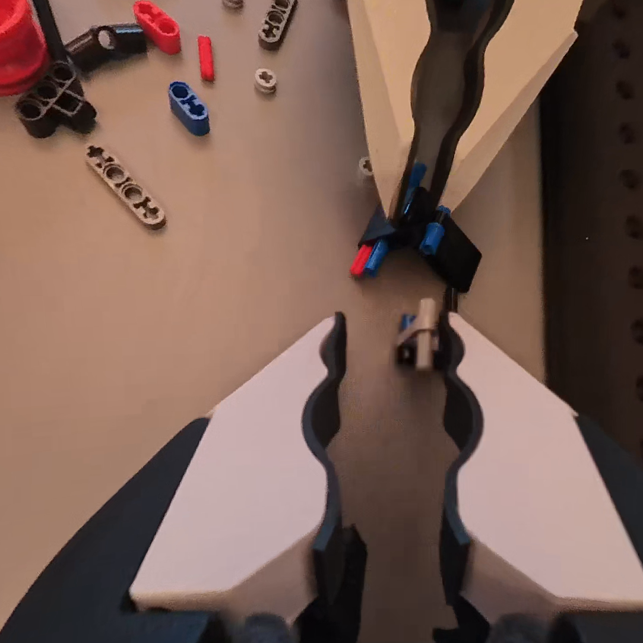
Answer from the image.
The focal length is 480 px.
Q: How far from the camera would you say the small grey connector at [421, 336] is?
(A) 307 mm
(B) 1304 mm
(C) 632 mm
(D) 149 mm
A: (D)
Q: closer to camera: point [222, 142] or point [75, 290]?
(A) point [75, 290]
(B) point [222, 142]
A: (A)
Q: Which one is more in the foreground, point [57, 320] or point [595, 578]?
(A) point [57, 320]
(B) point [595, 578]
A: (B)
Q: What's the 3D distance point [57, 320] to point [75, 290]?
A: 10 mm
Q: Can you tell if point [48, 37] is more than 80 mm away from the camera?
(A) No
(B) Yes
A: (B)
